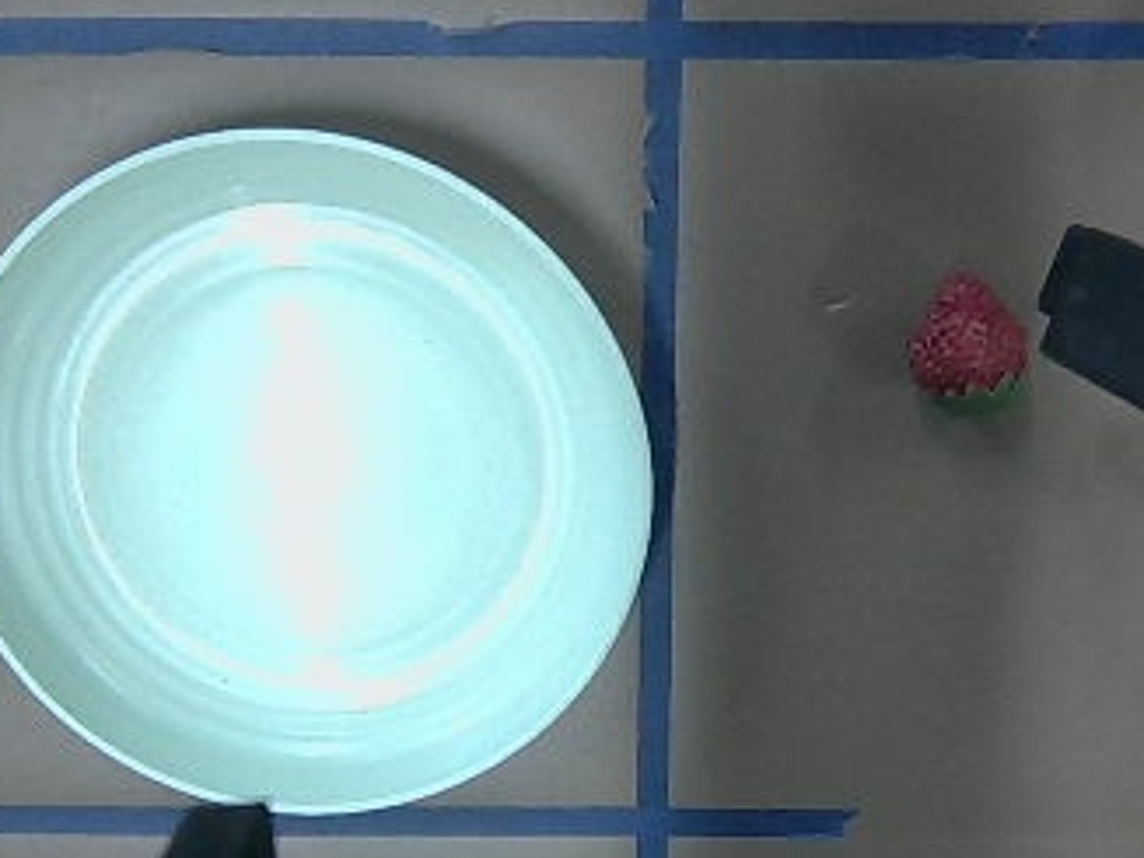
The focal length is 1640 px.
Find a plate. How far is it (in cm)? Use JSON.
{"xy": [295, 450], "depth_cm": 46.8}
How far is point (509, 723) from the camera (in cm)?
47.9
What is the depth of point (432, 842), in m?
0.511
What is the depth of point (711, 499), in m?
0.479
